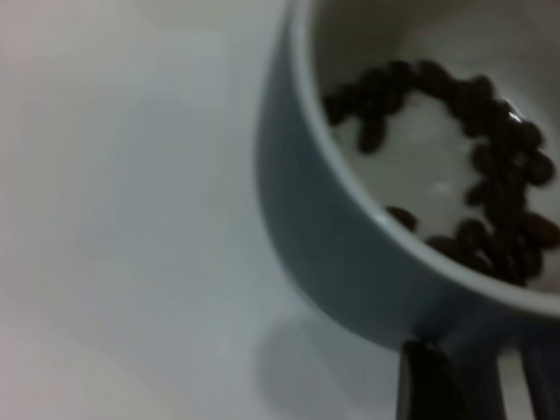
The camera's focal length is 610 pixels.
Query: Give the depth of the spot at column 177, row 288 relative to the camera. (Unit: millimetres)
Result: About 176 mm.
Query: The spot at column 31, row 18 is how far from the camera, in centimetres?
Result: Depth: 19.3 cm.
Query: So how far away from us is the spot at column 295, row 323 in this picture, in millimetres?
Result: 175 mm from the camera.
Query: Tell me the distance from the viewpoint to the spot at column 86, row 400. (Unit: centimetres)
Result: Roughly 16.9 cm.
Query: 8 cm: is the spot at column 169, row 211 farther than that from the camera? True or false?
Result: true
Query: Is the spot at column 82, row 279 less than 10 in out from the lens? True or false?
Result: true
